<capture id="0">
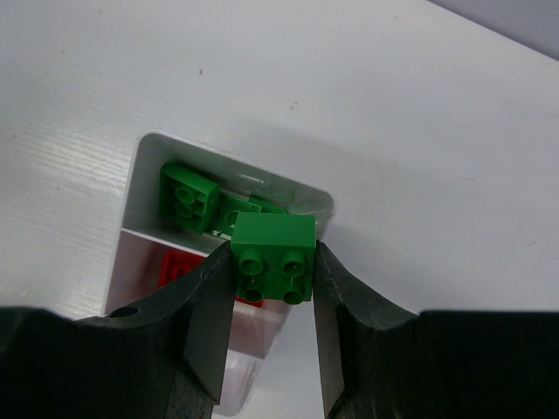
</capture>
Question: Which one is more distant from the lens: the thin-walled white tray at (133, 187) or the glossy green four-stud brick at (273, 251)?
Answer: thin-walled white tray

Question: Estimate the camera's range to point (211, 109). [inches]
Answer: 11.3

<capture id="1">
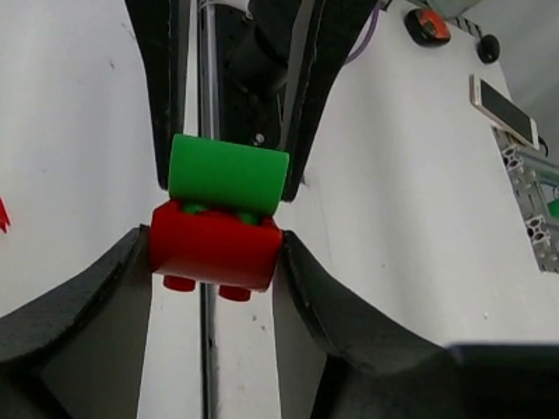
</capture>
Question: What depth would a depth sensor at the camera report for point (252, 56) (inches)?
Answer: 21.2

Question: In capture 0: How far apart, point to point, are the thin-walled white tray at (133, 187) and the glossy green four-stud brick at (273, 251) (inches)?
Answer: 3.1

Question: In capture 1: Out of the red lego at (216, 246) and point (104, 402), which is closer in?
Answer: point (104, 402)

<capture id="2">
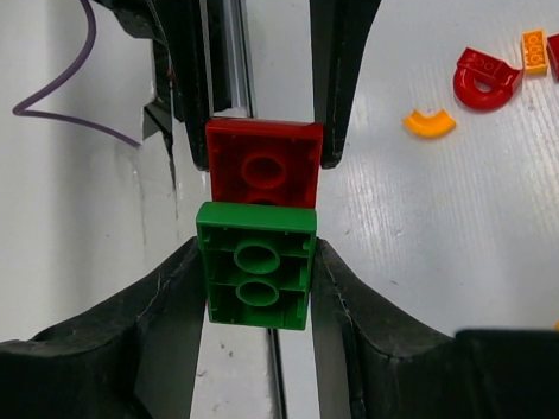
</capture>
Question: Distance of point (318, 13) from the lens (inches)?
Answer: 5.4

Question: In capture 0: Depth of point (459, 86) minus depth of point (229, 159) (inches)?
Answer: 6.5

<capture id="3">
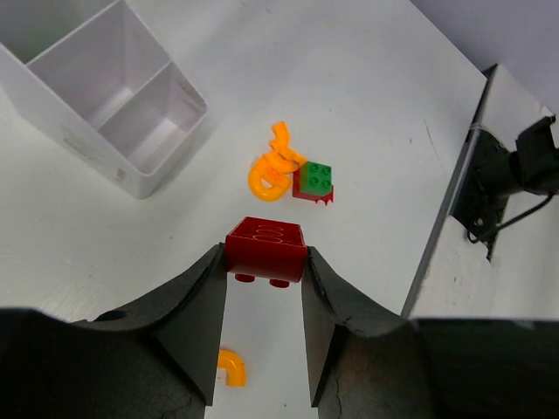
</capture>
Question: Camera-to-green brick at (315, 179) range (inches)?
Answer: 15.0

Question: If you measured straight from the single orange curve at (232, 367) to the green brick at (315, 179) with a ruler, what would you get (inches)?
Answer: 8.4

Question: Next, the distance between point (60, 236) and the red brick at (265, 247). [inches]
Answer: 9.9

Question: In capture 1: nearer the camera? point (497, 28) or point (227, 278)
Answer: point (227, 278)

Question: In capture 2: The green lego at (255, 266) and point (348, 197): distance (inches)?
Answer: 11.5

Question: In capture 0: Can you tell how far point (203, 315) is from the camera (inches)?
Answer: 3.5

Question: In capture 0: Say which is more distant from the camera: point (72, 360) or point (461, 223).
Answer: point (461, 223)

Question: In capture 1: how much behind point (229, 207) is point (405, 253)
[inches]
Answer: 19.3

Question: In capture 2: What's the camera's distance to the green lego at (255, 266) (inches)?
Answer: 5.3

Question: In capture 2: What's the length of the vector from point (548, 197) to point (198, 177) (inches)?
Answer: 12.6

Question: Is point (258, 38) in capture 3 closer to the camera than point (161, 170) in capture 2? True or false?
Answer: True.

